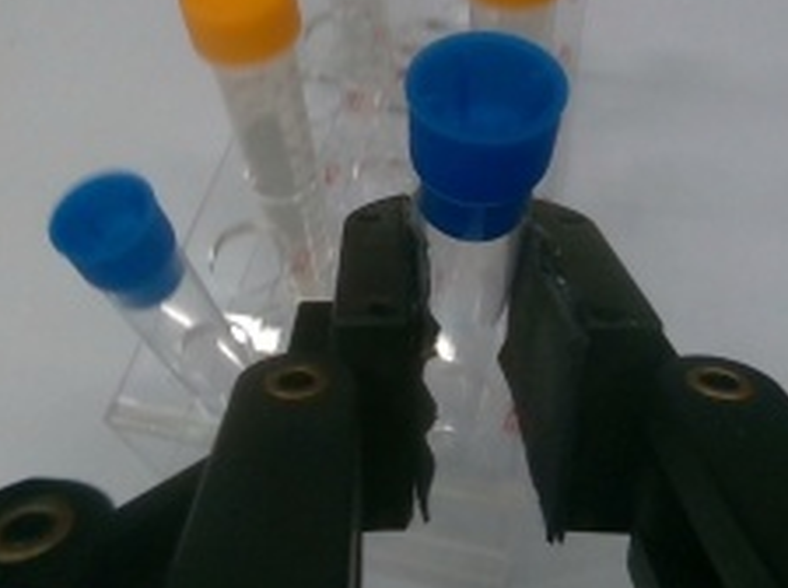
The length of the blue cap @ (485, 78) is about 2.2 cm.
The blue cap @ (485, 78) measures 1.3 cm across.
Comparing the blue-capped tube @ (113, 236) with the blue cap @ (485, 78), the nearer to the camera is the blue cap.
